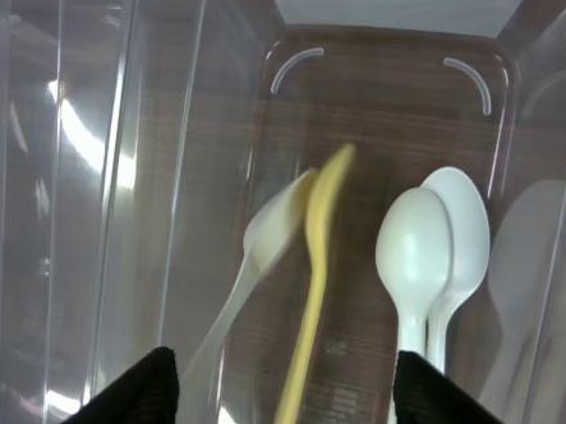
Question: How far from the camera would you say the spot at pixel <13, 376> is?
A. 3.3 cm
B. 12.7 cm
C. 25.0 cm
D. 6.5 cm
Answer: C.

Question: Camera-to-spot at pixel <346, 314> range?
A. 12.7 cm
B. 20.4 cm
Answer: B.

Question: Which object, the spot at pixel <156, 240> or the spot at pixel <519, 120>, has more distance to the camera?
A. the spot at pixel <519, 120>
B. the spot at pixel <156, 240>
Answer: B.

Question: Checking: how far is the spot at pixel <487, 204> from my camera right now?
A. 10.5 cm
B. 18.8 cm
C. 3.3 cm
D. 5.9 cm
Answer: B.

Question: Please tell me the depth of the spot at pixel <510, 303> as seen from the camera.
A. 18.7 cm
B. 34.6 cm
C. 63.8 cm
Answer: A.

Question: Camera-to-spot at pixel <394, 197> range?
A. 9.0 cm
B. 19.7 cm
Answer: B.

